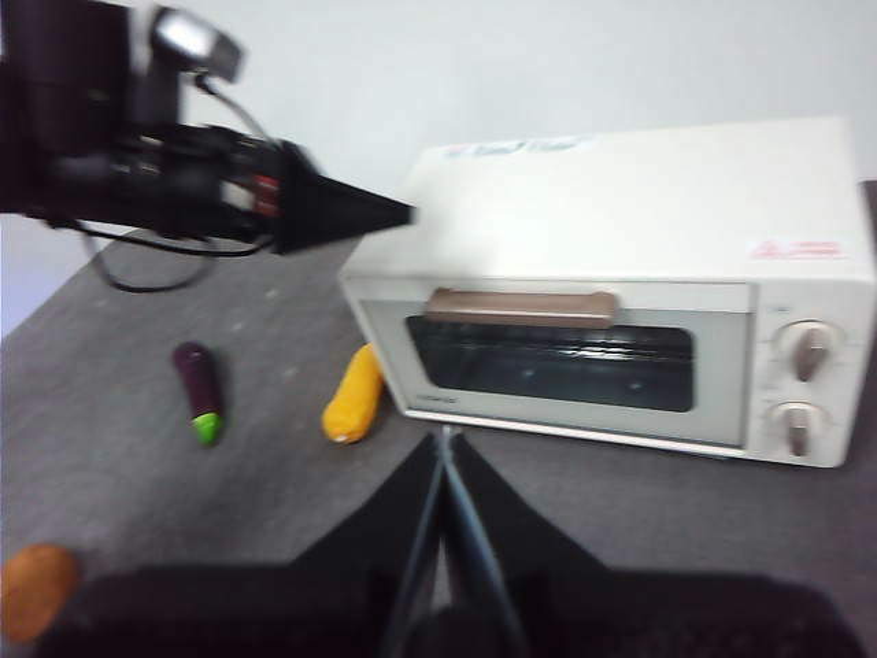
Distance the end effector must still advance to draw level with the oven @ (617, 295), in mm? Number only.
=> 271
If the gripper were to line up with the oven @ (617, 295), would it shift left or right?
=> right
